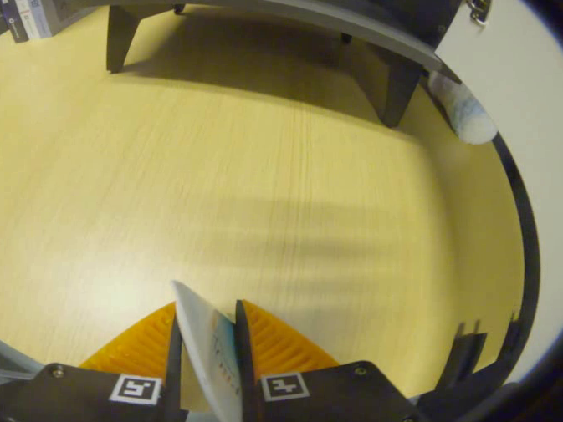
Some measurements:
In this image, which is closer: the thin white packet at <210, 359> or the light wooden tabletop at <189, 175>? thin white packet
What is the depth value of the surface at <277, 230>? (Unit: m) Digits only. 0.194
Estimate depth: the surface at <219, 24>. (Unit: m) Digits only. 0.320
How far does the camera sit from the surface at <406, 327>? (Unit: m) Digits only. 0.186
